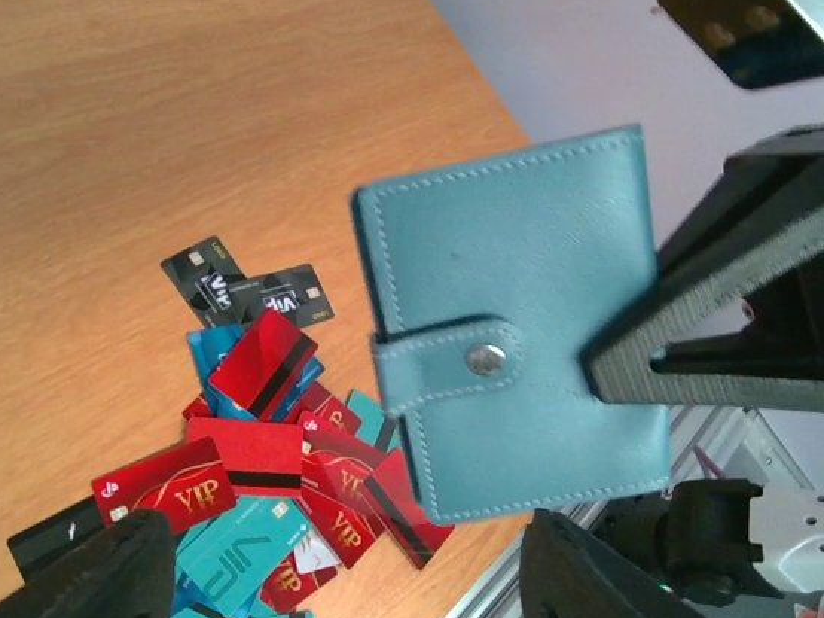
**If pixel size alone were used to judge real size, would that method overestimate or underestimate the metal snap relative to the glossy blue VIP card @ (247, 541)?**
overestimate

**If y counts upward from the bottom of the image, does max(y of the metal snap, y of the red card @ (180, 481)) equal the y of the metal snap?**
yes

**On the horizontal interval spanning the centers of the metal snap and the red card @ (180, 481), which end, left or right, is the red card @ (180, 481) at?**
left

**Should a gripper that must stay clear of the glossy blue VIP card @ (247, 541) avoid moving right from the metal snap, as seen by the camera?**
no

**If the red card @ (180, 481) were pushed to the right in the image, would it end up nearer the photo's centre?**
yes

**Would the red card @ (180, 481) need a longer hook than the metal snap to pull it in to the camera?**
yes

